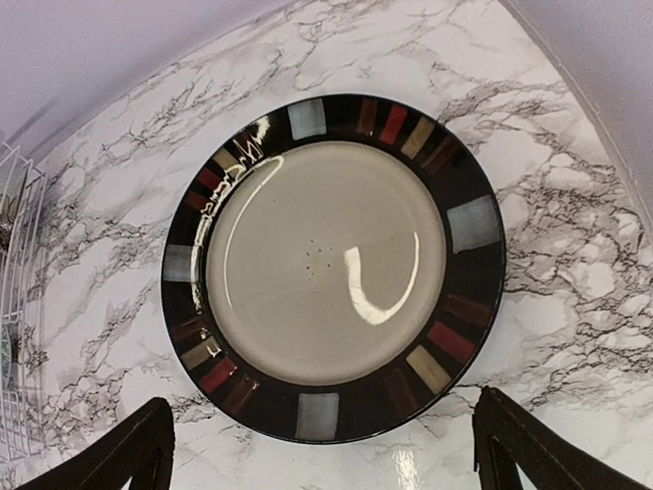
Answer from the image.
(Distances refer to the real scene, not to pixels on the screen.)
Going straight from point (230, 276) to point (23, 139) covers 49 cm.
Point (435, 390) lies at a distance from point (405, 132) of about 15 cm.
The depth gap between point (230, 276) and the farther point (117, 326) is 4 cm.
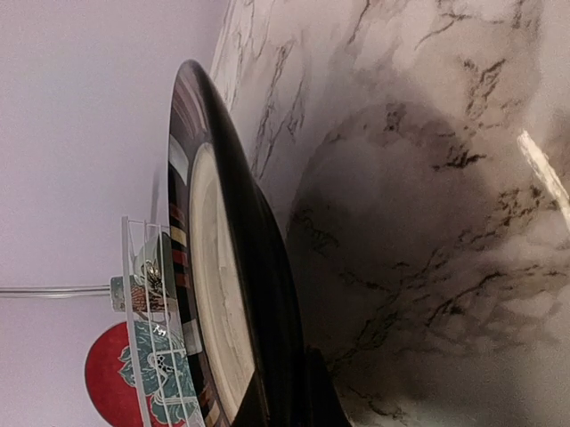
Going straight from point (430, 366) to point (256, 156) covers 17 cm.
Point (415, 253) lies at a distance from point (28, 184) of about 61 cm.
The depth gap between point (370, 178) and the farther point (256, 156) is 10 cm.
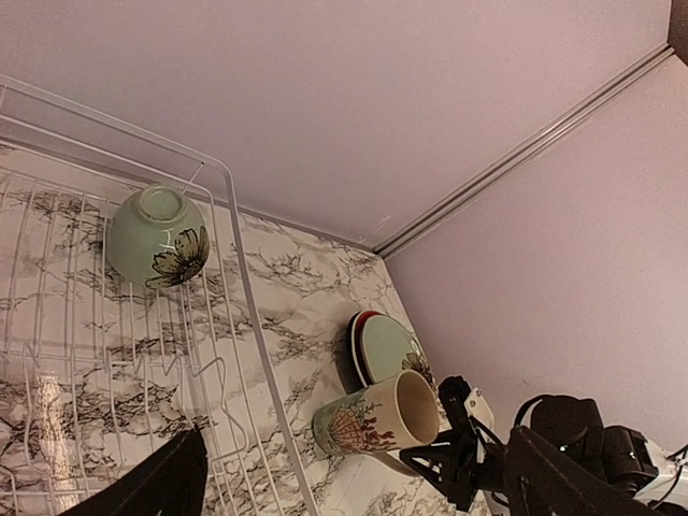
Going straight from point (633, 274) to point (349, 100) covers 64 cm.
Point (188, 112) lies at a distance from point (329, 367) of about 41 cm.
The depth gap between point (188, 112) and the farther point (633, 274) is 19 cm.
